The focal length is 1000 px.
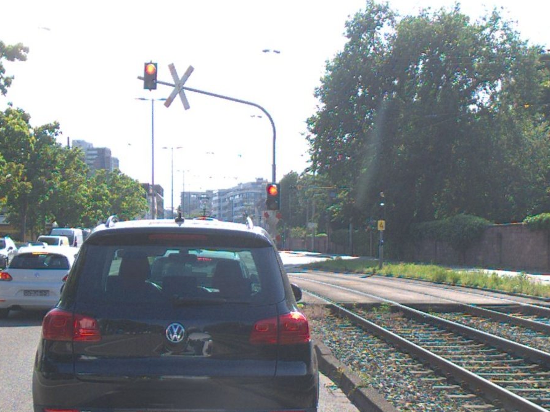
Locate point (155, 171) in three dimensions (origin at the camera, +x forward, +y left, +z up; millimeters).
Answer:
(63982, 7741, 2134)

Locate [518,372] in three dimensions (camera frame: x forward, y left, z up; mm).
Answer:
(12326, -2997, -1951)

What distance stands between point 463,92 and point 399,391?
6089cm

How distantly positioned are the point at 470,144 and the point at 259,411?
62.2m

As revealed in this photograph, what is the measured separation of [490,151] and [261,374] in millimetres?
63199

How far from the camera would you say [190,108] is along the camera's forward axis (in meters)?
28.7

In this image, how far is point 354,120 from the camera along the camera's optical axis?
245 feet

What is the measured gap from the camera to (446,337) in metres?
16.8

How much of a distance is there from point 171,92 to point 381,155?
44832 millimetres

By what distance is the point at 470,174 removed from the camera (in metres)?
69.7

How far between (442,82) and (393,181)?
9.33 metres

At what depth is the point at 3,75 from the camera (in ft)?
172

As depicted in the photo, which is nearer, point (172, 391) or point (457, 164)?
point (172, 391)

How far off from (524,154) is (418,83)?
9517 mm

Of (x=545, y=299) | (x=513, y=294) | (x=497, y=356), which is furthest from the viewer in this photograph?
(x=513, y=294)

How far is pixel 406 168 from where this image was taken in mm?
68531

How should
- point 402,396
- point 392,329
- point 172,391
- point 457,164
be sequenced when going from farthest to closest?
point 457,164
point 392,329
point 402,396
point 172,391

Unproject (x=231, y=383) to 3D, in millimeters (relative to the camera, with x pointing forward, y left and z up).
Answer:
(5742, 253, -981)

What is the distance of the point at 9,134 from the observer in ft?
161

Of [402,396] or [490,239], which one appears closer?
[402,396]

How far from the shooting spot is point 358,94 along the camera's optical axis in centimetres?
7903

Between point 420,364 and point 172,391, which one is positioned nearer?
point 172,391

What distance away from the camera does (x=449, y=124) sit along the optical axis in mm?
66901
